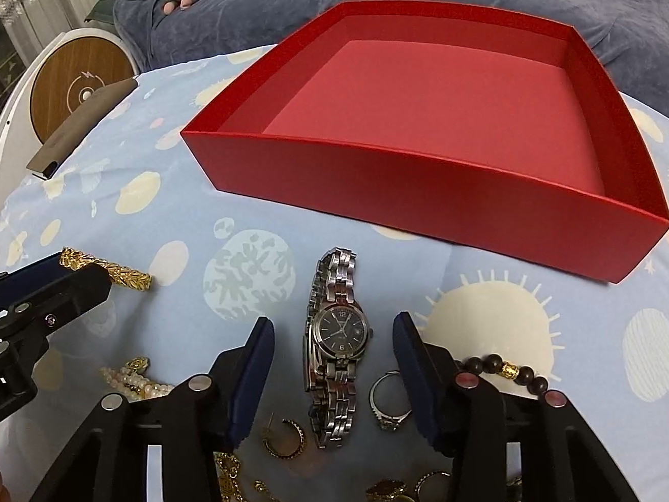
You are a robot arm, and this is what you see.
Operator: Give me the range from the camera to the cloth at <518, 311>.
Robot: 11.5 centimetres
Operator: Give me the range from the camera to the red box.
Robot: 18.1 centimetres
Operator: Give me the range from the camera to the silver watch.
Robot: 12.0 centimetres
Operator: How much is the width of the silver watch?
Robot: 2.4 centimetres
Operator: what is distance between the cloth at <518, 311> and the silver watch at <337, 331>
Robot: 7.8 centimetres
